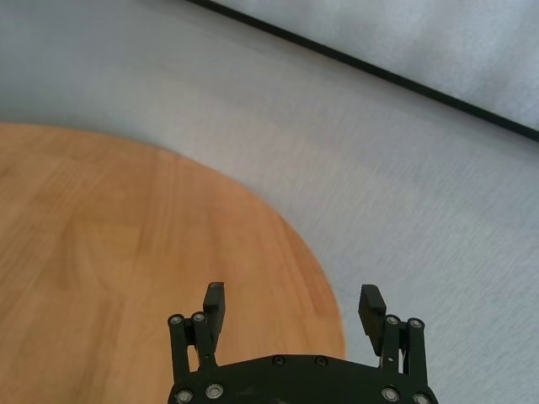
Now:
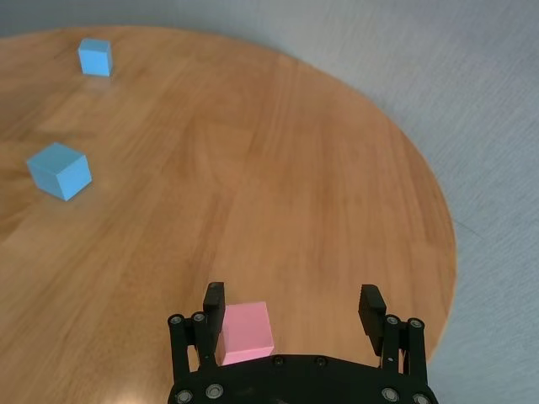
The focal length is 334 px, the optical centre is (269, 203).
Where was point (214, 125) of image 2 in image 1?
[96, 226]
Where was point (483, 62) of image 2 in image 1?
[333, 157]
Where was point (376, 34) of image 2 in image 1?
[247, 134]
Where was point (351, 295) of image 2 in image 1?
hidden
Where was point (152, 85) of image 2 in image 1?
[19, 187]
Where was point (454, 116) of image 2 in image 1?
[319, 199]
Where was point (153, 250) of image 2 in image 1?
[26, 385]
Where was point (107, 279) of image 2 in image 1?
out of view
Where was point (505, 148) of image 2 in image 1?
[361, 222]
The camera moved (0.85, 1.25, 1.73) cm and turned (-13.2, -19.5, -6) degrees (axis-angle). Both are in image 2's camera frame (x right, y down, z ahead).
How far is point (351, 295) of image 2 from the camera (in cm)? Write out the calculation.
Same point in image 1: hidden, so can't triangulate
Depth by eye ≈ 27.3 cm
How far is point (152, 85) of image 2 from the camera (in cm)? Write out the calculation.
Same point in image 1: (19, 187)
Lens distortion: small
With the camera's turn undone = (19, 187) rotated by (13.2, 19.5, 6) degrees = (165, 99)
Disparity in y = 99 - 85 = 14 px
Pixels from centre = 99 - 203 = -104 px
Depth = (focal length * move down - pixels from centre * move ahead) / disparity = (334 * 1.25 - (-104) * 1.73) / 14 = (417.5 - (-179.92)) / 14 = 597.42 / 14 = 42.7 cm
